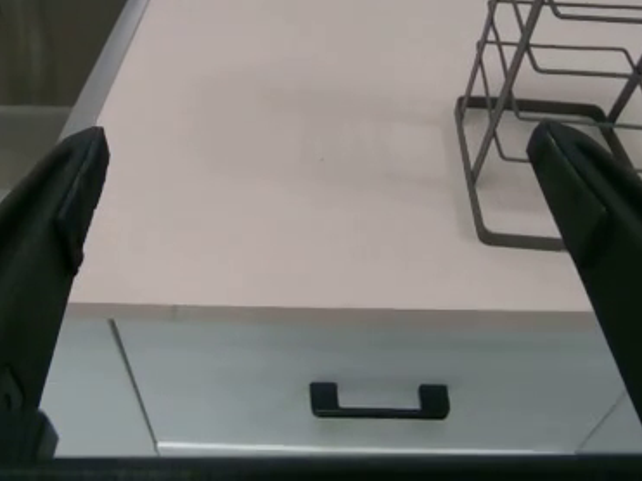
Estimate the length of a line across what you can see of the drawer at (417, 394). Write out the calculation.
Physical size ~ 35.5 cm
Endpoints: (139, 387), (616, 400)
Apparent size = sqrt((616 - 139)**2 + (400 - 387)**2) = 477 px
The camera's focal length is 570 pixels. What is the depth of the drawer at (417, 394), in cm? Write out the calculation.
Depth = focal length * physical size / apparent size = 570 * 35.5 / 477 = 42.4 cm
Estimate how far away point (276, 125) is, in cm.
44.8
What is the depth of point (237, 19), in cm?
57.0
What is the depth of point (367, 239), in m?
0.364
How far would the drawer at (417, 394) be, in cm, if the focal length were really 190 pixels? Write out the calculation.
Depth = focal length * physical size / apparent size = 190 * 35.5 / 477 = 14.1 cm
